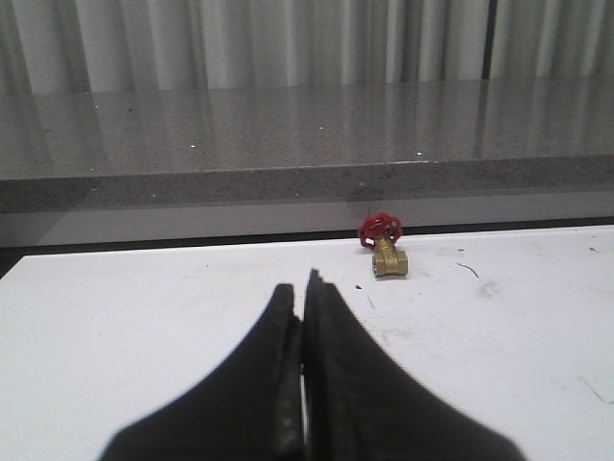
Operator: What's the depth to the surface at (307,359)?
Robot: Close to 0.10 meters.
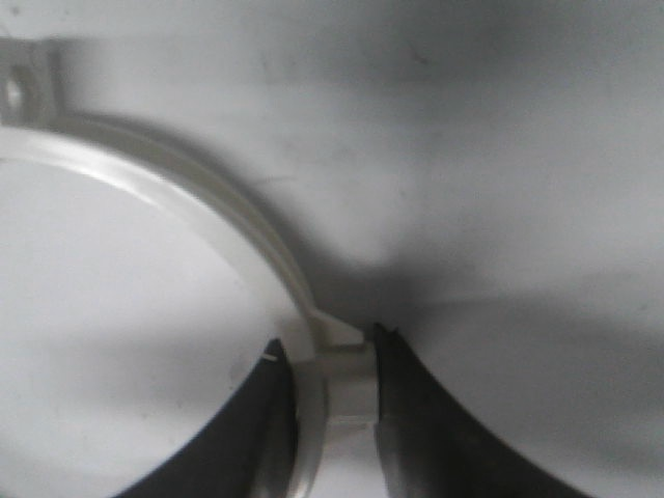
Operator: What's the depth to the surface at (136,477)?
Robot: Close to 0.14 meters.
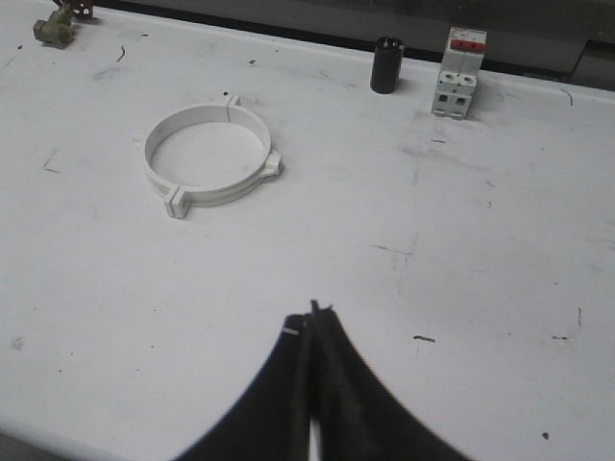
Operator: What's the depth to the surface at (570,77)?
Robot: Close to 0.53 meters.
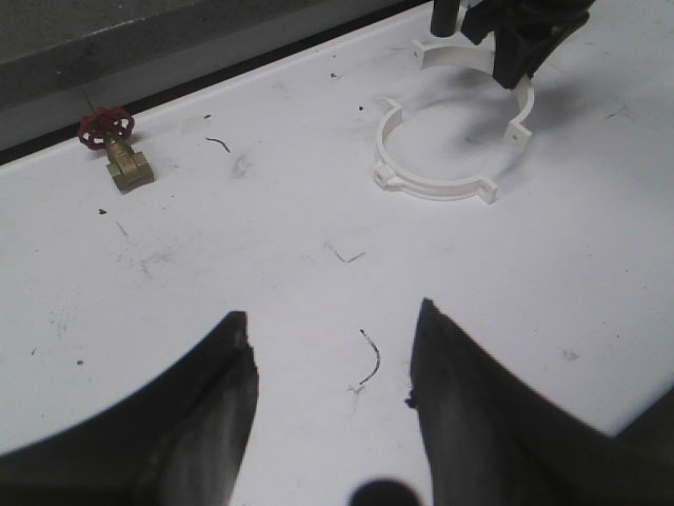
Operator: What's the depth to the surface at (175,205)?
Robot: Close to 0.46 meters.
